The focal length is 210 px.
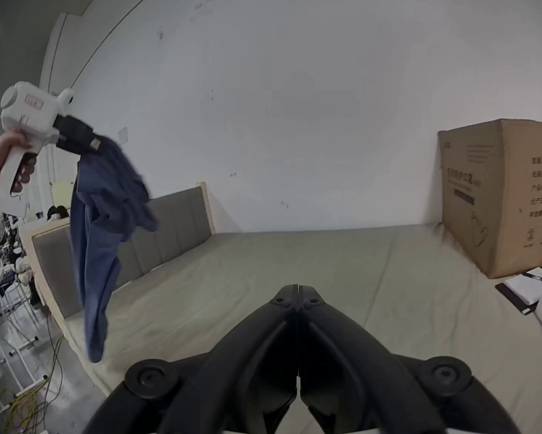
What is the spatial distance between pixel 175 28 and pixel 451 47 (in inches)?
82.26

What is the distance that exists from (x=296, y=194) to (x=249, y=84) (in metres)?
0.76

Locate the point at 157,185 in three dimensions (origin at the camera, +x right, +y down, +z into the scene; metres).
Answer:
(-1.022, -0.261, 1.748)

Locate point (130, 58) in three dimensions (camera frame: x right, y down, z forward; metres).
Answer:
(-1.584, -1.616, 1.558)

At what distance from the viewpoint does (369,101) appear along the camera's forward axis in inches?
36.56

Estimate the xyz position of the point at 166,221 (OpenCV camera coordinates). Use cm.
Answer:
(-61.3, 3.5, 117.2)

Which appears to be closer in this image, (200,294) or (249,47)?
(200,294)

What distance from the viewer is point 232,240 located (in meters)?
1.33

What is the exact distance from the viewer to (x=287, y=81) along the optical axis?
1069 millimetres

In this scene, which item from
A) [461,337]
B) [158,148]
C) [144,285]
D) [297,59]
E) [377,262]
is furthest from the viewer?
[158,148]

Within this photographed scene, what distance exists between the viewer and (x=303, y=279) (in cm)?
75.4

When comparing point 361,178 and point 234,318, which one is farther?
point 361,178

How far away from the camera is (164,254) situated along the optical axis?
1.14 meters

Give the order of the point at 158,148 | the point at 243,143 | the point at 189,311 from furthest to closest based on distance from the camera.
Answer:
the point at 158,148, the point at 243,143, the point at 189,311

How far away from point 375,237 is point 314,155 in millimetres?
552

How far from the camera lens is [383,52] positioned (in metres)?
0.80

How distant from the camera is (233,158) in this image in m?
1.36

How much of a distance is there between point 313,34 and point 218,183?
45.11 inches

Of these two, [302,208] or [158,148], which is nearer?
[302,208]

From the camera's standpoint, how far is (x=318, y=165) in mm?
1149

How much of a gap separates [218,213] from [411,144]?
52.08 inches

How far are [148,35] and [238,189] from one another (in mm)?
1912

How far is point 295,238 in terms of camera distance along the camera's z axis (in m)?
1.18
